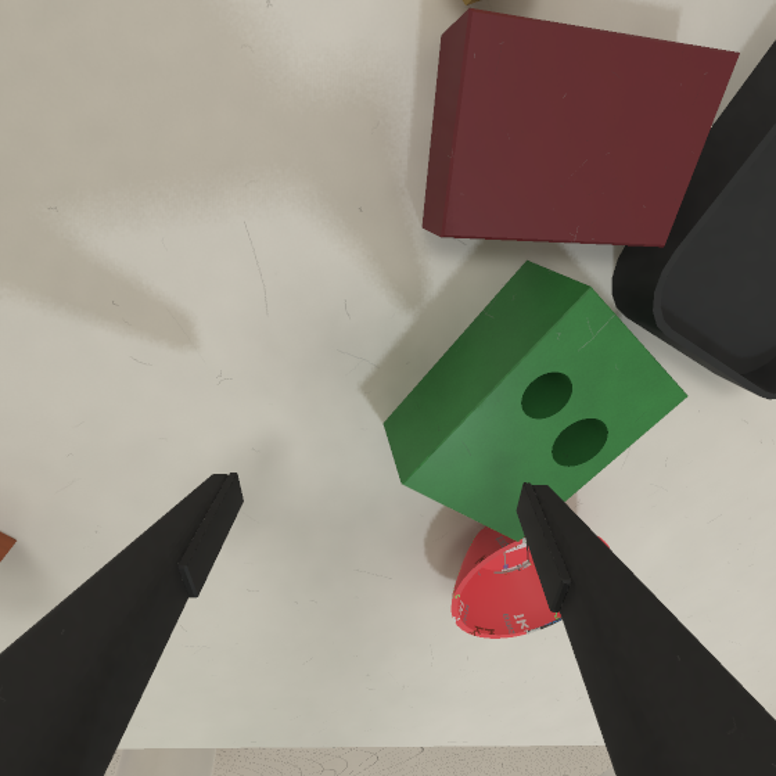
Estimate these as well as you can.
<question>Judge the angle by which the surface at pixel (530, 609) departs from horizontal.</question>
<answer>57°</answer>
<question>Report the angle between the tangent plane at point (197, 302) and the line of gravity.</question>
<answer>90°</answer>
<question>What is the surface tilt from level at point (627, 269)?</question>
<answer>90°</answer>
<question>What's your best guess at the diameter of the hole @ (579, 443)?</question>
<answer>0.9 in</answer>
